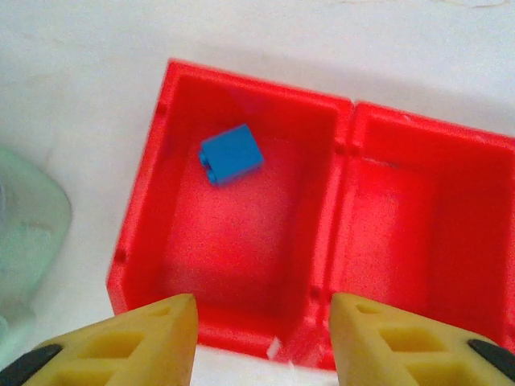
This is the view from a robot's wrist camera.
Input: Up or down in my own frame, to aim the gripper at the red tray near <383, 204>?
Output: Down
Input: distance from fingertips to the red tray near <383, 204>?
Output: 208 millimetres
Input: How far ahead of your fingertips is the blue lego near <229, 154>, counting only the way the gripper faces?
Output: 155 millimetres
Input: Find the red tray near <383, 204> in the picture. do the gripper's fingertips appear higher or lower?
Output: Lower
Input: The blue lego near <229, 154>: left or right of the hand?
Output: Left
